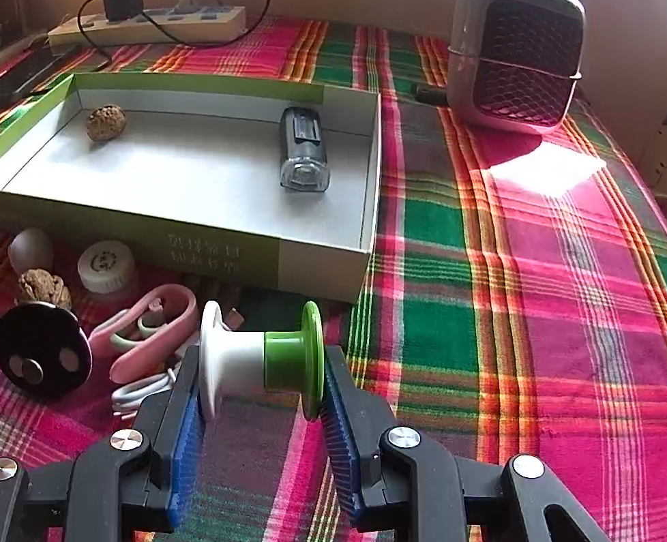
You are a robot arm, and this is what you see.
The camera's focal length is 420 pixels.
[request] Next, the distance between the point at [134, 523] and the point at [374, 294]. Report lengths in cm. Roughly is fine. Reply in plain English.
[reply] The direct distance between the point at [134, 523] and the point at [374, 294] works out to 15 cm.
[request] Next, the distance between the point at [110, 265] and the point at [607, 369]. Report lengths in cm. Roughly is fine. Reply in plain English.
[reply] The direct distance between the point at [110, 265] and the point at [607, 369] works out to 25 cm.
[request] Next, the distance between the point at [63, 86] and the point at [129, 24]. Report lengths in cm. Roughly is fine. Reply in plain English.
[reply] The direct distance between the point at [63, 86] and the point at [129, 24] works out to 20 cm.
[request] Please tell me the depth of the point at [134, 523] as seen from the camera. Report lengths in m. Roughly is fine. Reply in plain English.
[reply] The point at [134, 523] has a depth from the camera of 0.06 m.
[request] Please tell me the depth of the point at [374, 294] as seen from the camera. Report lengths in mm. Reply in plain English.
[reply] Along the camera's viewing axis, the point at [374, 294] is 198 mm out.
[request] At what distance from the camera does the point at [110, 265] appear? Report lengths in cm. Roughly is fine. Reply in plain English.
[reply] From where the picture was taken, the point at [110, 265] is about 17 cm away.
